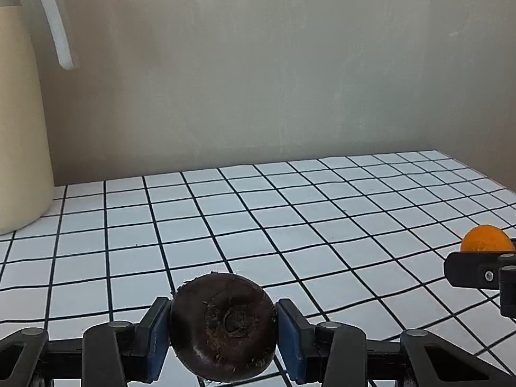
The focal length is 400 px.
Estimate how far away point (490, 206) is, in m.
0.410
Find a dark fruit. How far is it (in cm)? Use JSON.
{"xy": [222, 337], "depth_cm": 12.2}
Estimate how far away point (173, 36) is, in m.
0.446
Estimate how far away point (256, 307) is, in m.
0.127
